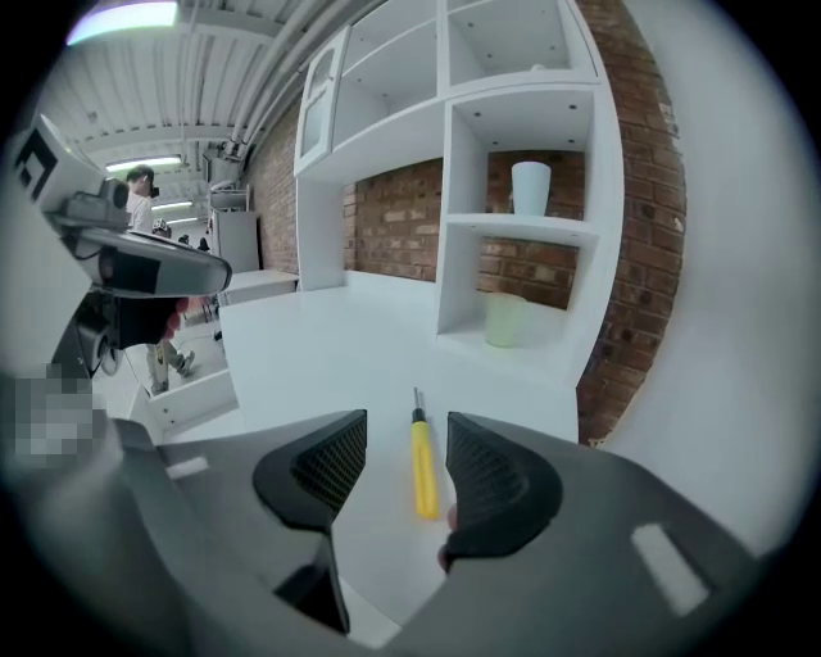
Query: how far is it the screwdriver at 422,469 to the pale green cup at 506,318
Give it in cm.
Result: 30.5 cm
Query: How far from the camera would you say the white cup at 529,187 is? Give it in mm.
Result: 298 mm
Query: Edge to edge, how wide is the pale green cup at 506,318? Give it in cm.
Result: 7.5 cm
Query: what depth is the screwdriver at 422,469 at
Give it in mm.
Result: 156 mm
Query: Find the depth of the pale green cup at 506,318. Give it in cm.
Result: 35.8 cm
